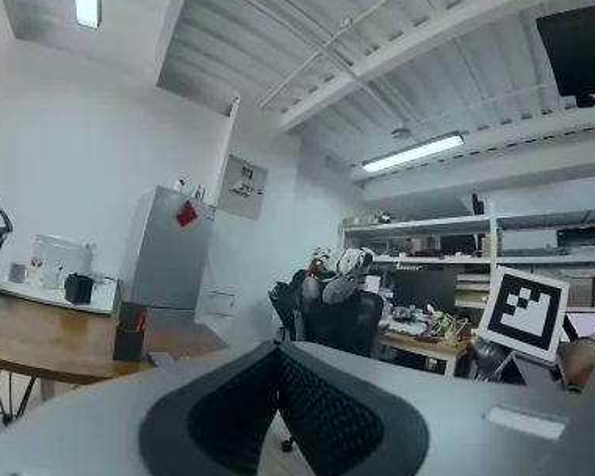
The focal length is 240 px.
- Find the distance between the point at column 79, row 168 and the camera. I need it in m.
- About 1.52 meters.
- What's the camera's distance to the point at column 179, row 39, in m?
- About 1.62 meters.
- How far do you reckon the point at column 245, row 219 is from the point at column 79, row 168, in m?
- About 1.66 meters.
